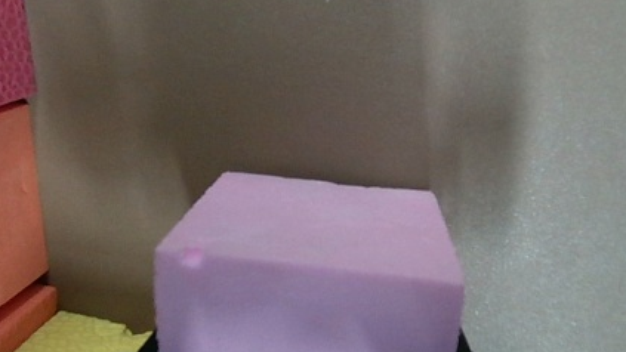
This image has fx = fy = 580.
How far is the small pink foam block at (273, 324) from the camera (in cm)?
11.5
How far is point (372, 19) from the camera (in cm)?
16.2
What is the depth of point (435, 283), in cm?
11.0
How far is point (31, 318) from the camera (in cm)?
18.7
